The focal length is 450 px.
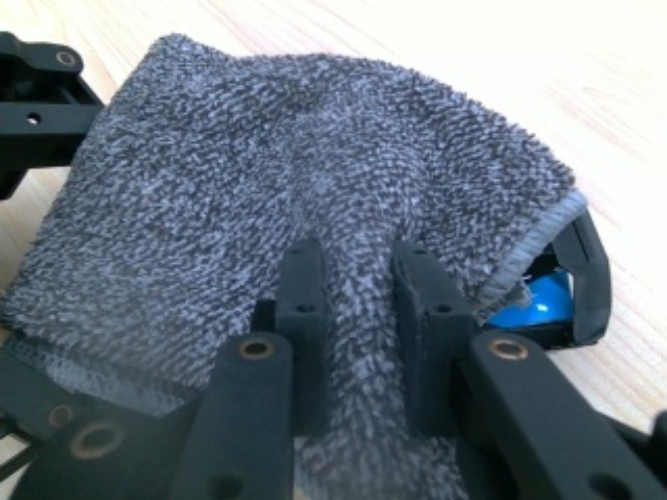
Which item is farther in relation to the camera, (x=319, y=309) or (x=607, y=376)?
(x=607, y=376)

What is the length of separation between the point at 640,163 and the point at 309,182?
0.526 feet

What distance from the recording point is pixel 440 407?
0.247 feet

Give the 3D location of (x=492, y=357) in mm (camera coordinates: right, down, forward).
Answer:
(23, 16, 67)

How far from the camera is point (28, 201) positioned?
174 mm

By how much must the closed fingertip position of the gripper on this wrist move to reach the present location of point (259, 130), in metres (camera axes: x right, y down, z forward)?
(-0.024, -0.039, 0.009)

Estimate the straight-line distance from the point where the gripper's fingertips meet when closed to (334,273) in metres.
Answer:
0.02

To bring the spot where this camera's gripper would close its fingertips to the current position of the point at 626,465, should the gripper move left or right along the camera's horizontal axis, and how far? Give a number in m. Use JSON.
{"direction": "right", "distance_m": 0.027}

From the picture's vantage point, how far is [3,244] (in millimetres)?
165

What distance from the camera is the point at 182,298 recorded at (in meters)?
0.10

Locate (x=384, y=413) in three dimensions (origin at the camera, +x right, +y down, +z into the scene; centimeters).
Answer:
(0.9, 2.8, 7.7)

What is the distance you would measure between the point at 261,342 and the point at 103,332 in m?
0.04

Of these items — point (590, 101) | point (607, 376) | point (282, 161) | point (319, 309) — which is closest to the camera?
point (319, 309)

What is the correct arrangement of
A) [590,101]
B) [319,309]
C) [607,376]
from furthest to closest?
[590,101] → [607,376] → [319,309]

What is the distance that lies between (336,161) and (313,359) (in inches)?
1.99

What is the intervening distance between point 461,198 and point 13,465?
0.383ft

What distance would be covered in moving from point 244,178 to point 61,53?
2.92 inches

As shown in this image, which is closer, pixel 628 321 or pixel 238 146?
pixel 238 146

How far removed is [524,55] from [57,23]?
0.23 meters

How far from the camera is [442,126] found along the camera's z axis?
0.388ft

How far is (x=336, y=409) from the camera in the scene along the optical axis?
3.06 inches

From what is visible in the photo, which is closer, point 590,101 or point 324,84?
point 324,84

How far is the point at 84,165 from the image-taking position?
0.11 m

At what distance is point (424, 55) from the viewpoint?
0.21 m

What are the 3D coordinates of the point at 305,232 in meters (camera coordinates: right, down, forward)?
(-0.006, -0.004, 0.099)

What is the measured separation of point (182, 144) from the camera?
11.4 centimetres

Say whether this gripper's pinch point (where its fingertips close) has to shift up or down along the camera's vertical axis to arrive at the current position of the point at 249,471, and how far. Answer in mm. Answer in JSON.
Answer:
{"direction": "down", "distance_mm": 17}
